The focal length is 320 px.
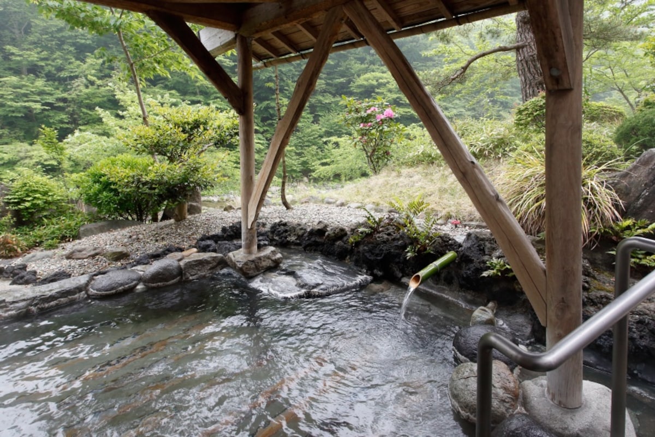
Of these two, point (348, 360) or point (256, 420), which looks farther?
point (348, 360)

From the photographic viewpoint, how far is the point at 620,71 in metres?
9.05

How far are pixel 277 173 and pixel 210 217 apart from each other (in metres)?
9.16

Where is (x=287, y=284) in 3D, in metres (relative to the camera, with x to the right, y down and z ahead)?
(-0.52, 0.86, 4.17)

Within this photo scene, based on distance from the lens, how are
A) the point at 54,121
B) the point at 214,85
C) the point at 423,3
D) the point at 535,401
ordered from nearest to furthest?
the point at 535,401 < the point at 423,3 < the point at 214,85 < the point at 54,121

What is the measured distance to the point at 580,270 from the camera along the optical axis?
1703 millimetres

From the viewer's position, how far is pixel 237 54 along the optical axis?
3.98 meters

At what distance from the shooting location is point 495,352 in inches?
101

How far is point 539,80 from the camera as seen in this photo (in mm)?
6172

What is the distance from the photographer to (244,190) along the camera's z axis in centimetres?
441

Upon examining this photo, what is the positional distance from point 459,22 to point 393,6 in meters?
0.59

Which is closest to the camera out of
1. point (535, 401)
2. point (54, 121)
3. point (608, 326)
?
point (608, 326)

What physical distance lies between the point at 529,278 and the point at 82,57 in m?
19.8

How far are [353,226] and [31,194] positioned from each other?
6.38 meters

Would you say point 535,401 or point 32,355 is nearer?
point 535,401

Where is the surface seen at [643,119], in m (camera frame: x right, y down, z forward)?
(4.35, -1.36, 4.39)

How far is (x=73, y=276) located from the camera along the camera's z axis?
4.16 metres

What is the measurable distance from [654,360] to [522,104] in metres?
5.12

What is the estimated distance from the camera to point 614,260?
117 inches

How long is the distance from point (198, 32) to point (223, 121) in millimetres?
1907

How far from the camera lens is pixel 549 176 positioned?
164 cm

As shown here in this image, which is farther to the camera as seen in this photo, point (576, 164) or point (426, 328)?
point (426, 328)

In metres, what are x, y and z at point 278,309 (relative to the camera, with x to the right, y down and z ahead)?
(-0.56, 1.03, 3.60)
